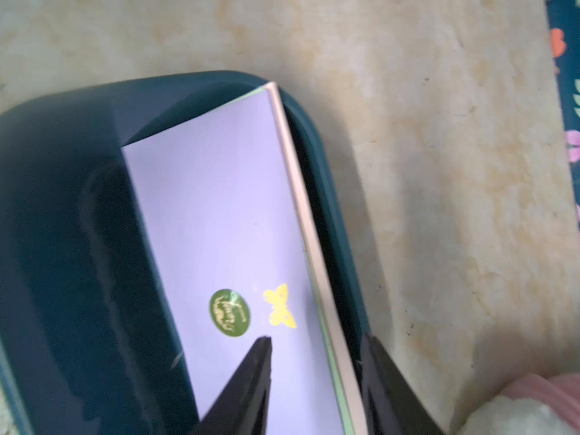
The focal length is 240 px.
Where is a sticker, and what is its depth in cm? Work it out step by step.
Pixel: (230, 311)
Edge pixels: (222, 289), (238, 336)
Apparent span = √((238 − 222)² + (336 − 289)²) = 50 px
Physical span ≈ 2.8 cm
Depth = focal length × physical span / apparent span = 240 × 2.8 / 50 = 13.4 cm
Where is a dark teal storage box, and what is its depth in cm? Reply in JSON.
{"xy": [85, 348], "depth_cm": 13.0}
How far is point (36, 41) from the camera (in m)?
0.153
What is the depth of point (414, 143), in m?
0.235
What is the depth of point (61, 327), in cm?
12.1
